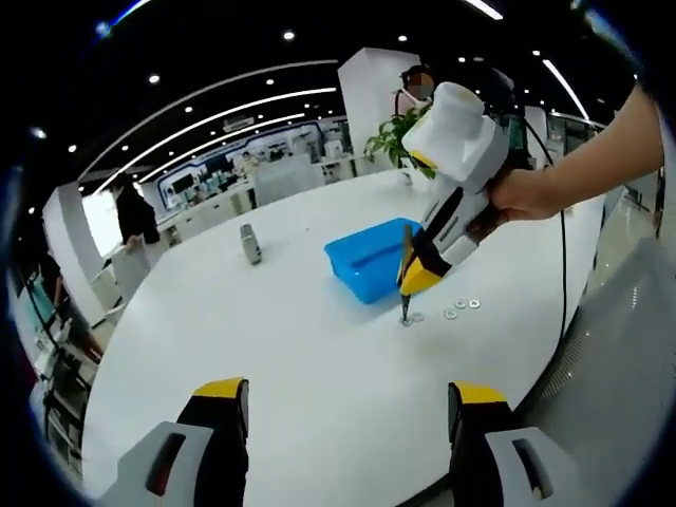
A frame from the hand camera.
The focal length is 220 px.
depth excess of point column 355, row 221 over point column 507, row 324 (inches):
14.3
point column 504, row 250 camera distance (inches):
14.1
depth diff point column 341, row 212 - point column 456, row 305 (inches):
15.4
